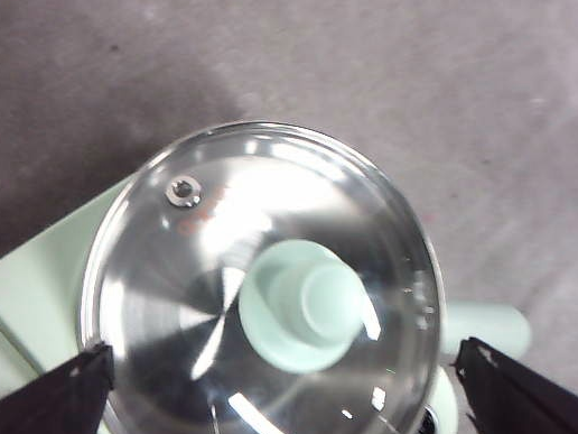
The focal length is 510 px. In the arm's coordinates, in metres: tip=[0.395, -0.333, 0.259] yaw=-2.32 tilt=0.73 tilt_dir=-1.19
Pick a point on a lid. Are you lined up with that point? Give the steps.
Lid: at (262, 312)
Spot straight below the gripper: (218, 366)
Error right in the image ≈ 0.011 m
Error up in the image ≈ 0.018 m
Image right, in the arm's axes = (cos(yaw), sin(yaw)) = (cos(-2.32), sin(-2.32)) = (-0.681, -0.732)
Image up, in the arm's axes = (-sin(yaw), cos(yaw)) = (0.732, -0.681)
Move = error right · image right + error up · image up = 0.011 · (-0.681, -0.732) + 0.018 · (0.732, -0.681) = (0.006, -0.020) m
Target = tip + move = (0.395, -0.333) + (0.006, -0.020) = (0.401, -0.353) m
Distance to move = √(0.006² + (-0.020)²) = 0.021 m
Lined up (within 0.02 m)? 0.021 ≥ 0.02, so no
